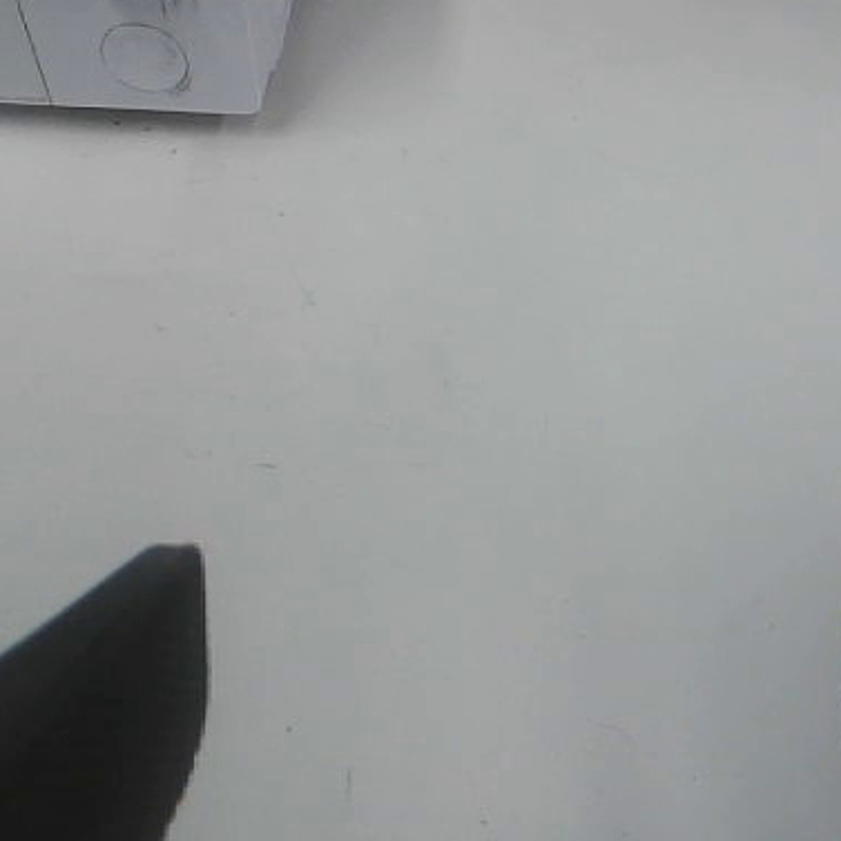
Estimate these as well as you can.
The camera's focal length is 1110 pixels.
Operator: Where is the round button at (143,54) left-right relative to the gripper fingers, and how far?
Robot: Left 159 millimeters.
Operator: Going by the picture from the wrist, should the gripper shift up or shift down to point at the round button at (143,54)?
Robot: Up.
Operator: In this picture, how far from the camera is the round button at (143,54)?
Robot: Around 481 millimeters.
